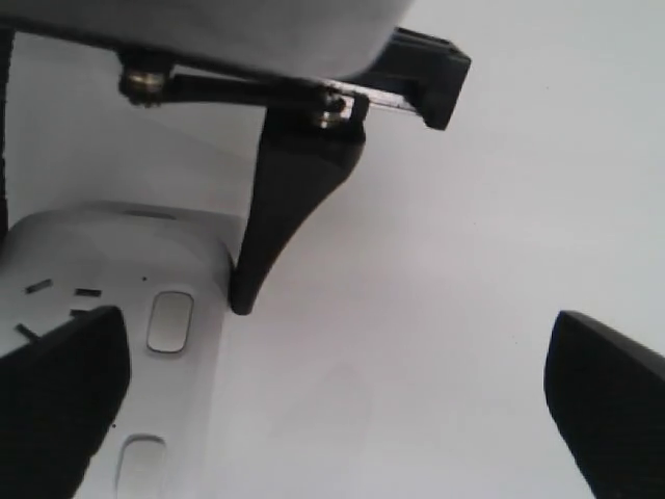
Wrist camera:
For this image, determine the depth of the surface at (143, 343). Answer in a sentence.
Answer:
Along the camera's viewing axis, the surface at (143, 343) is 150 mm out.
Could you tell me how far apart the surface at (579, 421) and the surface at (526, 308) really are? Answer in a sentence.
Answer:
The distance of the surface at (579, 421) from the surface at (526, 308) is about 91 mm.
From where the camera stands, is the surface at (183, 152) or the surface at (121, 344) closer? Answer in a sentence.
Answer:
In the depth comparison of the surface at (183, 152) and the surface at (121, 344), the closer one is the surface at (121, 344).
